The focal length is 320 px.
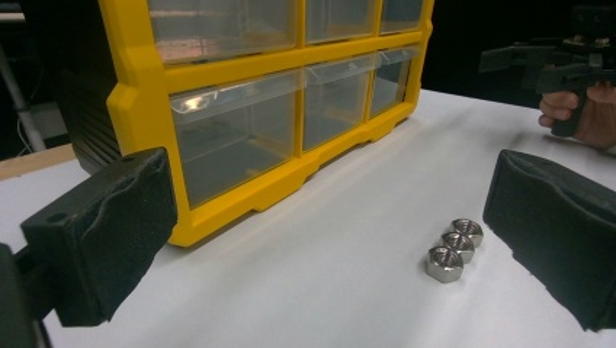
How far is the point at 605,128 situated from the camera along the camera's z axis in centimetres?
36.3

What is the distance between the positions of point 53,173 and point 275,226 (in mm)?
232

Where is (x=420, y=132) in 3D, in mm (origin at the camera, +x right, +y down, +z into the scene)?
(155, -55, 427)

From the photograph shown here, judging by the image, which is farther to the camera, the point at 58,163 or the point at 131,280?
the point at 58,163

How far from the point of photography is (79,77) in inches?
7.70

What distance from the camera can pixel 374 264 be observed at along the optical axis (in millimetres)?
211

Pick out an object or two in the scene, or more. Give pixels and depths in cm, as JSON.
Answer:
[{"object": "nuts", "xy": [455, 248], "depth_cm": 21.6}]

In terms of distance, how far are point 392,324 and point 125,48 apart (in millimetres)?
193

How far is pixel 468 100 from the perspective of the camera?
57.6 cm

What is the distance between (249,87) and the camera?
0.208m

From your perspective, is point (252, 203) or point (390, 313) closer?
point (390, 313)

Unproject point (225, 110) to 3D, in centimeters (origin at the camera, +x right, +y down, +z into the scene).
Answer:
(-5.1, -3.9, 19.7)

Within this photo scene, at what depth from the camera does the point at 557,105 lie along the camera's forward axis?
1.183ft

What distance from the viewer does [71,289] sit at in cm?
5.7

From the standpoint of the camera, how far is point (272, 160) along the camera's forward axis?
26.6cm

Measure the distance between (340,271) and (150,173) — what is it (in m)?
0.155

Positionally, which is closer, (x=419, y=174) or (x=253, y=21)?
(x=253, y=21)

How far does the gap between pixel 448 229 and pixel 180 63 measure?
0.220 metres
